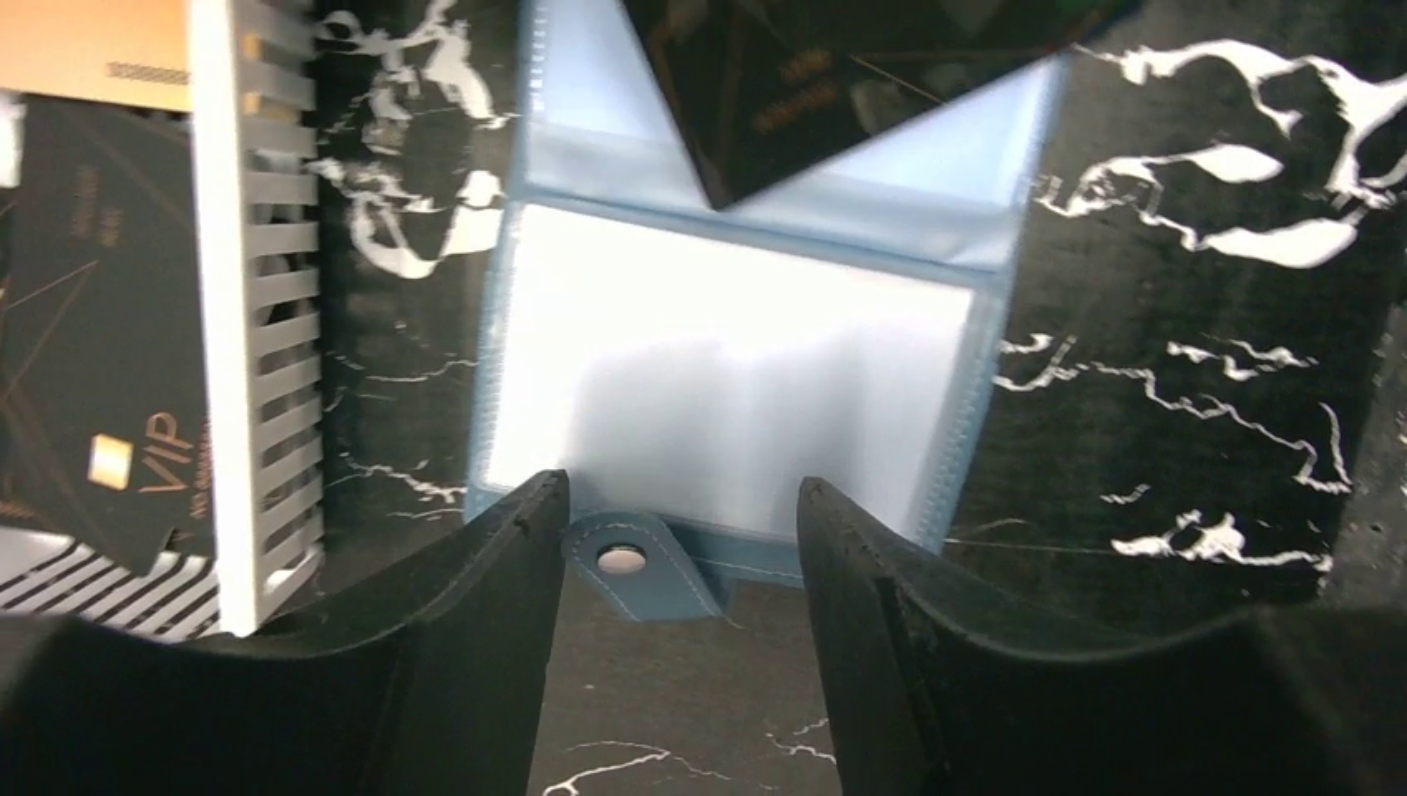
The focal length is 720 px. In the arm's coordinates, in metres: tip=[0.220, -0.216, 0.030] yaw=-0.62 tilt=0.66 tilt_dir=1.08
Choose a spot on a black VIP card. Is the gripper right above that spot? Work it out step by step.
Black VIP card: pixel (793, 75)
Where the gripper would land: (681, 481)
Offset right in the picture: about 0.022 m
Offset up in the picture: about 0.082 m
Picture right, in the arm's axes = (cos(yaw), sin(yaw)) = (cos(-0.62), sin(-0.62)) = (0.814, -0.581)
Picture up, in the arm's axes = (-sin(yaw), cos(yaw)) = (0.581, 0.814)
Move = offset right * picture right + offset up * picture up = 0.022 * (0.814, -0.581) + 0.082 * (0.581, 0.814) = (0.066, 0.054) m
New position = tip + move = (0.220, -0.216) + (0.066, 0.054) = (0.286, -0.162) m
Length of the move = sqrt(0.066^2 + 0.054^2) = 0.085 m
Lined up (within 0.02 m)? 0.085 >= 0.02, so no
